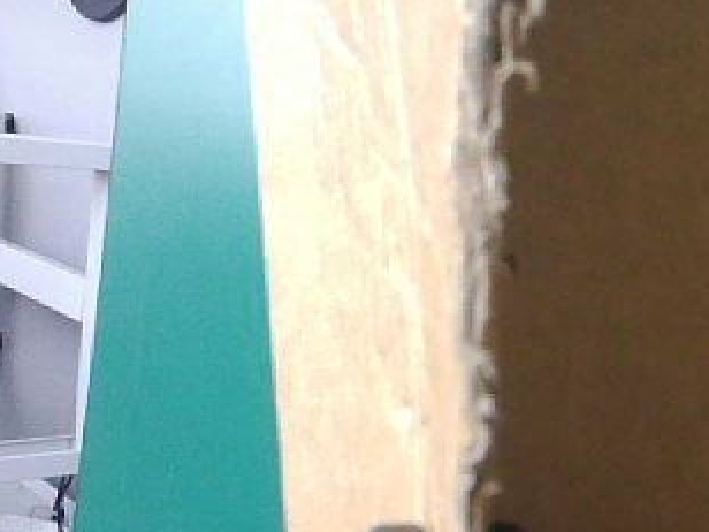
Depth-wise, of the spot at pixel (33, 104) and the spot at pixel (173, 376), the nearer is the spot at pixel (173, 376).
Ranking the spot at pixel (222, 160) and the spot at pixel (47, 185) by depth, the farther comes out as the spot at pixel (47, 185).
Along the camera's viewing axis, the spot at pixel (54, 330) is 2.41 m out.
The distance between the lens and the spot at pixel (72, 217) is 2.33 m.
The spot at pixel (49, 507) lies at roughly 2.39 m from the camera.
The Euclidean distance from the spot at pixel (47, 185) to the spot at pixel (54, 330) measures 0.30 m.
